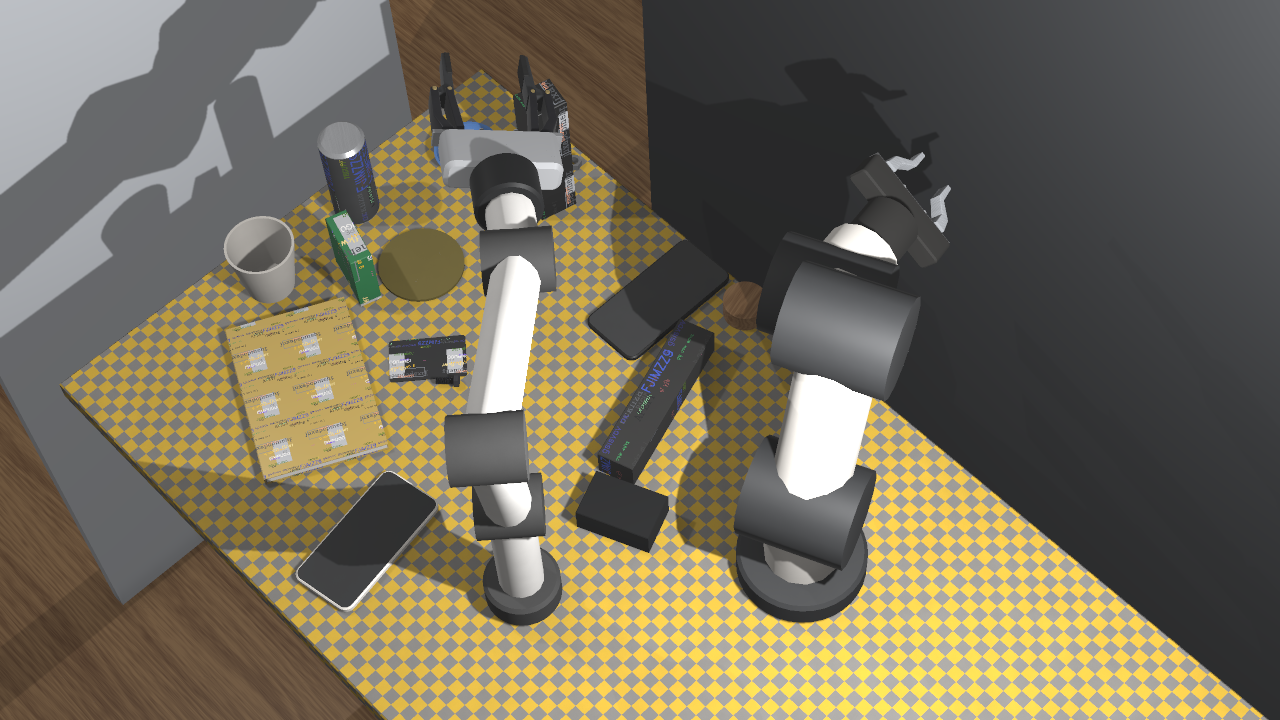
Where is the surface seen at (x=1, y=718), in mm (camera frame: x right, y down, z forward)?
(-915, 513, 3161)

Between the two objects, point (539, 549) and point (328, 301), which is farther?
point (328, 301)

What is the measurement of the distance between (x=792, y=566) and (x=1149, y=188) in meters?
0.54

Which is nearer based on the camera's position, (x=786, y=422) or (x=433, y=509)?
(x=786, y=422)

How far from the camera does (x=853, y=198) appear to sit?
9.097 feet

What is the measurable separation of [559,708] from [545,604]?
0.350 feet

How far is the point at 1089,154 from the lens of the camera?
2322 millimetres

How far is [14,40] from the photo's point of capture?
2.35m

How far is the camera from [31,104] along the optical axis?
2433mm

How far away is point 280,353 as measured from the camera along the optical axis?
2453 millimetres

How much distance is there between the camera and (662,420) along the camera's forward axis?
2366mm

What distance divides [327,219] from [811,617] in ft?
2.29

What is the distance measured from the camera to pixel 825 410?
6.830 feet

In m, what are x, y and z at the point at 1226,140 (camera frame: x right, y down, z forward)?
(0.567, -0.212, 2.133)

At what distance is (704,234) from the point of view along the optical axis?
3178 millimetres

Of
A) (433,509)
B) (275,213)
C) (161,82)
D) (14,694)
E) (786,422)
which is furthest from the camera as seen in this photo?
(14,694)

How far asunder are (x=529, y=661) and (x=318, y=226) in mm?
608
